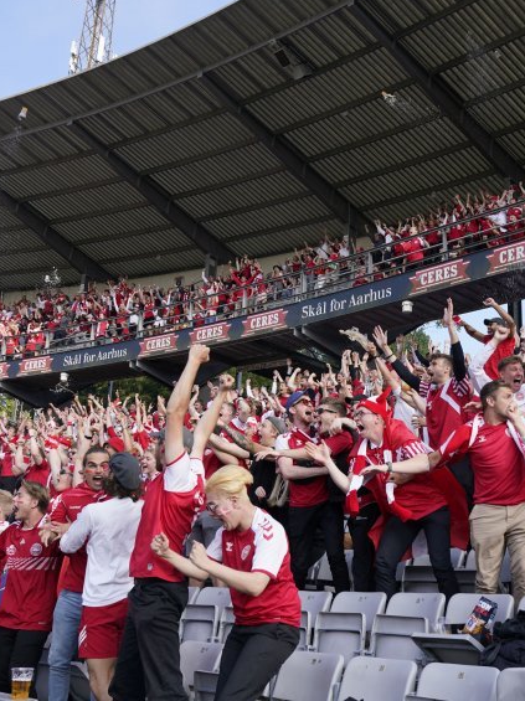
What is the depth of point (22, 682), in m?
4.90
